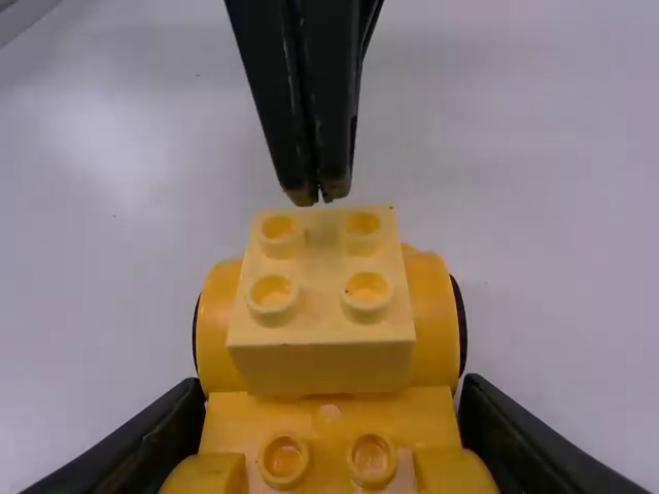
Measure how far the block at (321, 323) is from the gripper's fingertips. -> 3.3 cm.
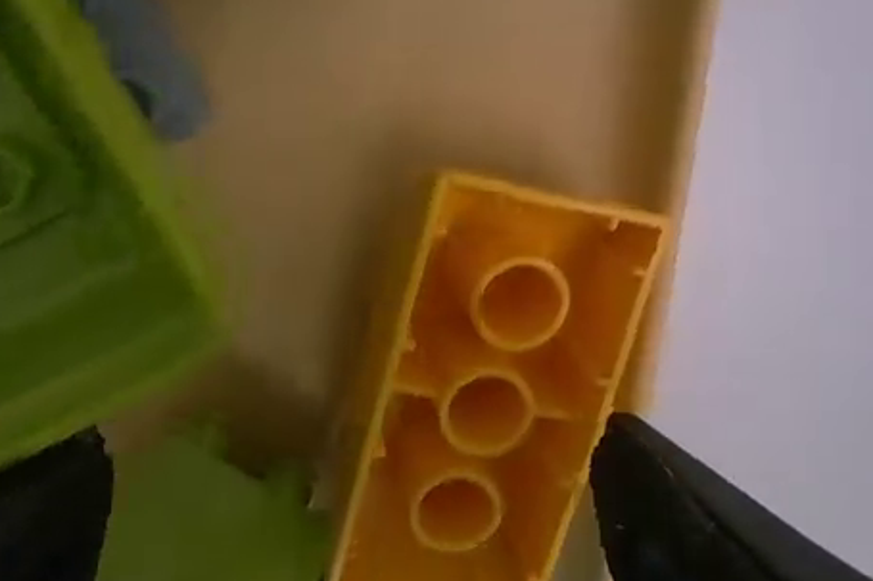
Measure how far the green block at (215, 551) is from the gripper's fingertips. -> 2.8 cm.
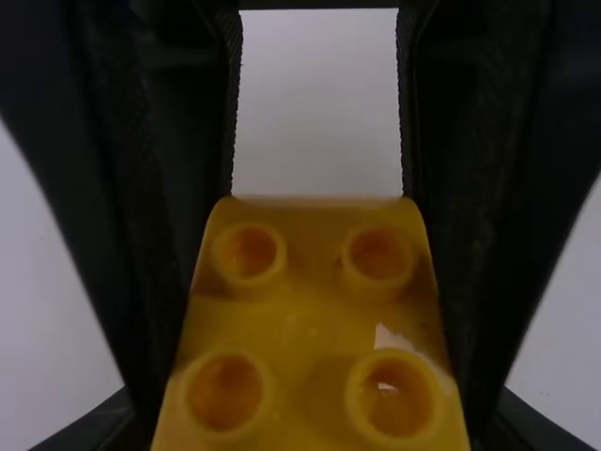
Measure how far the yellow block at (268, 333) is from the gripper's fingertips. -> 4.2 cm.
